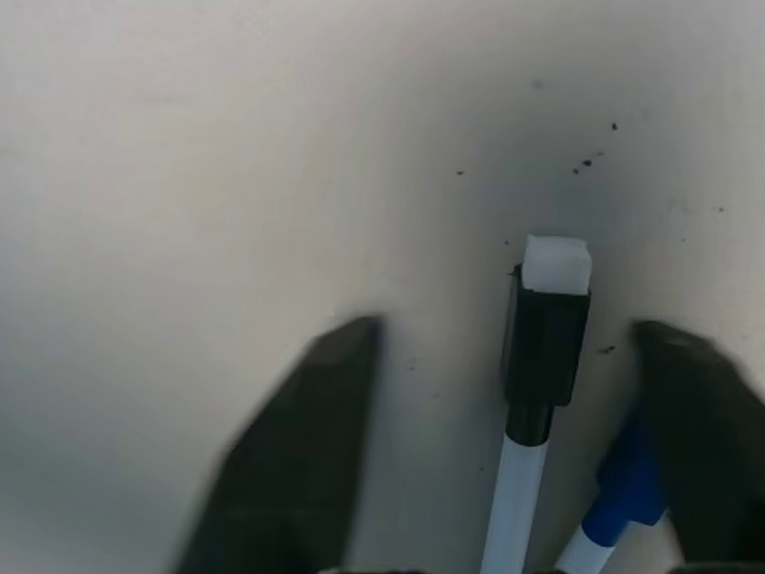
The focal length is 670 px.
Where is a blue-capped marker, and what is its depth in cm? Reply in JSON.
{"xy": [630, 496], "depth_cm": 13.7}
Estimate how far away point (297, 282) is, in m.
0.124
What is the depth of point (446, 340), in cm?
12.9
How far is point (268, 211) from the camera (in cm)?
11.7
